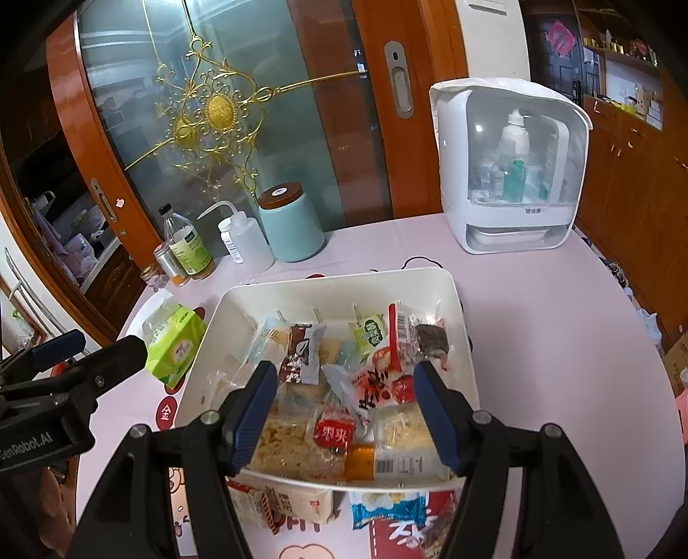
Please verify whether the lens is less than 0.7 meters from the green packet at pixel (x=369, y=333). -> Yes
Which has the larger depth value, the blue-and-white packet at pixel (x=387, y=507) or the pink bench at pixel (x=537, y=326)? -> The pink bench
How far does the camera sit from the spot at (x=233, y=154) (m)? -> 0.462 meters
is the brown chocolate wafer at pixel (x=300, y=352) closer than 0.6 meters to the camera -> Yes
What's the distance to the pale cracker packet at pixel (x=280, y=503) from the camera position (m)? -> 0.210 meters
